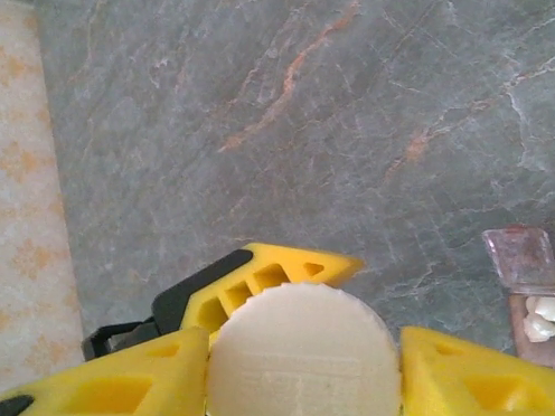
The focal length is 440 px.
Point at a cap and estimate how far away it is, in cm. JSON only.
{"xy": [302, 367], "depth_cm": 8.8}
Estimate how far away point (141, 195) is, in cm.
47.7
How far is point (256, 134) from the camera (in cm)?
35.5
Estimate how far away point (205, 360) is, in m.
0.089
